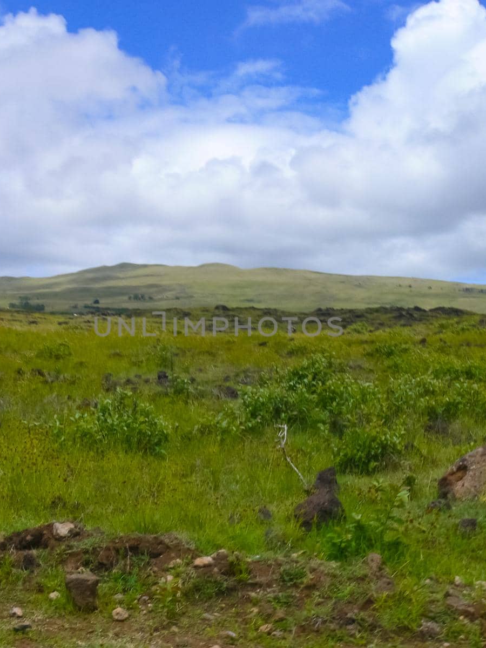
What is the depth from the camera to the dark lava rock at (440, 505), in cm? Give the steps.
Opposite edges: (427, 505), (450, 505)
True span parallel to the image plane: about 20.6 cm
Span in pixels = 450 - 427 = 23 px
Focal length: about 660 px
Depth = focal length * true span / span in pixels = 660 * 20.6 / 23 = 591.1 cm
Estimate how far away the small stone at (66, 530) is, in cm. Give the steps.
Opposite edges: (52, 530), (78, 530)
True span parallel to the image plane: about 19.6 cm
Span in pixels = 78 - 52 = 26 px
Depth = focal length * true span / span in pixels = 660 * 19.6 / 26 = 497.5 cm
